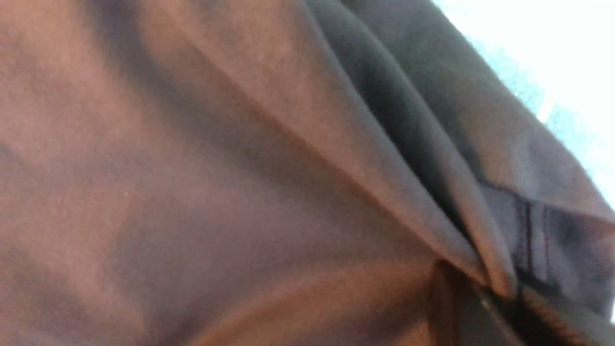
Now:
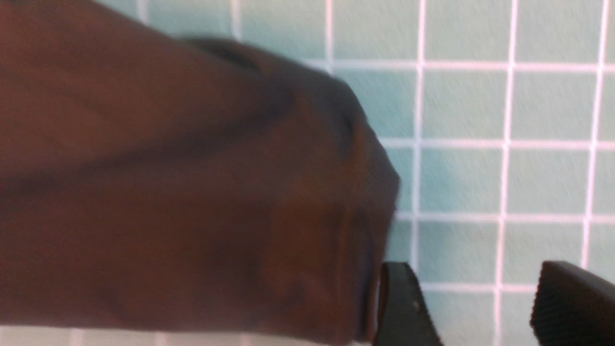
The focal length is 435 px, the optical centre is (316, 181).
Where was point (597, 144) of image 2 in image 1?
out of view
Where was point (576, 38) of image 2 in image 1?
out of view
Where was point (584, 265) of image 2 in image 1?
out of view
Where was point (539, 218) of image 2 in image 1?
out of view
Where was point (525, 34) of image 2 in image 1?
out of view
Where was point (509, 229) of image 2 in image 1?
out of view
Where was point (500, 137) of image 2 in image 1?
out of view
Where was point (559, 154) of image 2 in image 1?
out of view
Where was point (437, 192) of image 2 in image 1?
out of view
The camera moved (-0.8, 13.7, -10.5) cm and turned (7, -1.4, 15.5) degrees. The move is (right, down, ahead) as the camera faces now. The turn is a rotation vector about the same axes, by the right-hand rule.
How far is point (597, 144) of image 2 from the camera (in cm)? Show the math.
Same point in image 1: out of view, so can't triangulate
Depth ≈ 24.2 cm
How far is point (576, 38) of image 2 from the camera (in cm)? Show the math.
Same point in image 1: out of view, so can't triangulate
Depth ≈ 23.5 cm
